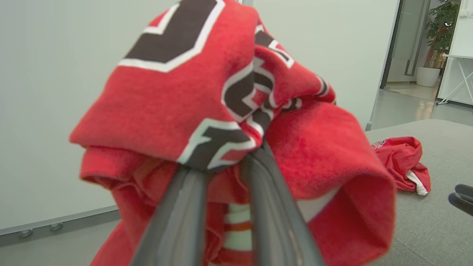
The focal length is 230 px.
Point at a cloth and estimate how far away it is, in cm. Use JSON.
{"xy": [398, 150], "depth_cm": 51.1}
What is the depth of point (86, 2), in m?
0.608
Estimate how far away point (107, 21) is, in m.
0.645
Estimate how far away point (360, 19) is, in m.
1.107
